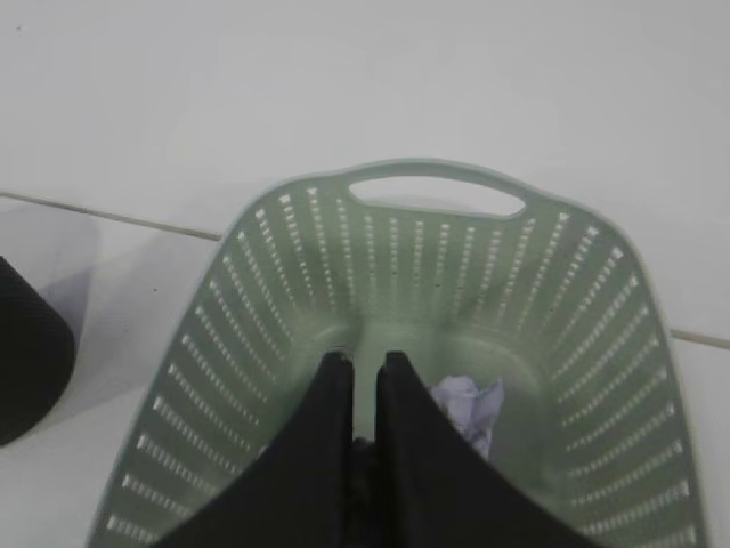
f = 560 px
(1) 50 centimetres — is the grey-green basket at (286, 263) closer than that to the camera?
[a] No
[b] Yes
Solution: [b] Yes
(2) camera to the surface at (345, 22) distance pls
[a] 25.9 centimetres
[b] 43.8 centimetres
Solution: [b] 43.8 centimetres
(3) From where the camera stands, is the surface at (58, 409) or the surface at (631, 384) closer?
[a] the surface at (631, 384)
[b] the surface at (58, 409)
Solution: [a] the surface at (631, 384)
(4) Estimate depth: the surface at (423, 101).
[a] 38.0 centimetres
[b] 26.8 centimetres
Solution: [a] 38.0 centimetres
